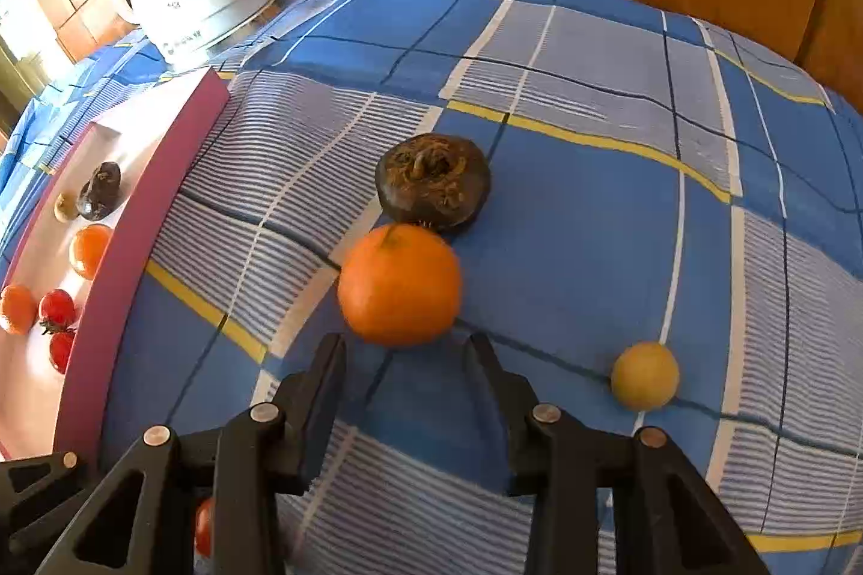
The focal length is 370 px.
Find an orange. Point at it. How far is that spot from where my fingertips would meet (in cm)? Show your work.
Where the fingertips would meet: pixel (408, 345), depth ≈ 12.9 cm
Orange: pixel (400, 281), depth ≈ 10.5 cm
Forward = object depth − fingertip depth = 10.5 − 12.9 = -2.4 cm
Right of the fingertips ≈ -0.2 cm
Down from the fingertips ≈ -2.6 cm
Distance = √(forward² + right² + down²) = √((-2.4)² + (-0.2)² + (-2.6)²) = 3.5 cm
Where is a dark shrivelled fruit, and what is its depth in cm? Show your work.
Pixel: (434, 181)
Opposite edges: (376, 172), (488, 190)
Span in the image = √((488 − 376)² + (190 − 172)²) = 113 px
True span ≈ 4.6 cm
Distance from the camera = focal length × true span / span in the image = 370 × 4.6 / 113 = 15.1 cm
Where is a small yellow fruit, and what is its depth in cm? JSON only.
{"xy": [644, 381], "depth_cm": 9.4}
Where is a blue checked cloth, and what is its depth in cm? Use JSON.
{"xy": [684, 194], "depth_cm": 13.7}
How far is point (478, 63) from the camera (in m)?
0.207
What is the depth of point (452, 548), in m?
0.089
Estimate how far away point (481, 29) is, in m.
0.229
